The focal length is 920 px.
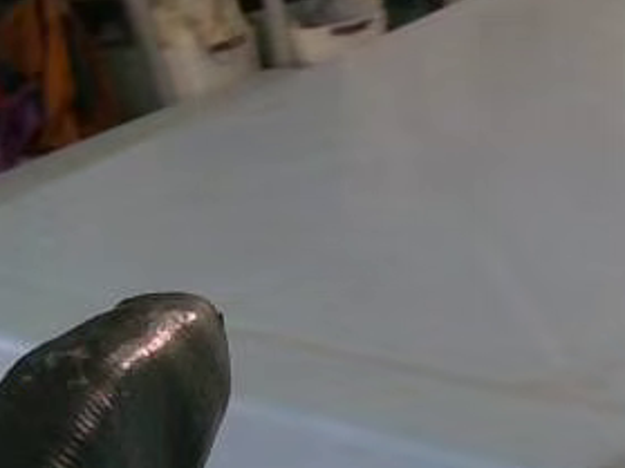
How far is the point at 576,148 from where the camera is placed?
42.7 centimetres

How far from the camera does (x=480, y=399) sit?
9.81 inches

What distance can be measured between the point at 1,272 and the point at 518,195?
216 mm

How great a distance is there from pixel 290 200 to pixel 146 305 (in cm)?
32.3

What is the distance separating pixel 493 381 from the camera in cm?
25.6

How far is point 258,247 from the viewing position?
374 millimetres

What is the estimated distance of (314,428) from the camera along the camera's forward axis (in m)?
0.26

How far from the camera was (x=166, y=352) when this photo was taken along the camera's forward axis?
0.09 meters

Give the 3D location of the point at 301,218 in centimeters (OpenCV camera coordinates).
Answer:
(-0.4, -0.7, 39.7)

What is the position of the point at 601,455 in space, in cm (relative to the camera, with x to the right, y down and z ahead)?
(7.1, 5.5, 21.6)

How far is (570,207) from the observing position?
1.194 feet

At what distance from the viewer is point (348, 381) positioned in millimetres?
270

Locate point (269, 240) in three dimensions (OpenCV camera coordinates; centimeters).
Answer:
(-1.6, 0.3, 38.0)

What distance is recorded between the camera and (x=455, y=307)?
0.30 m
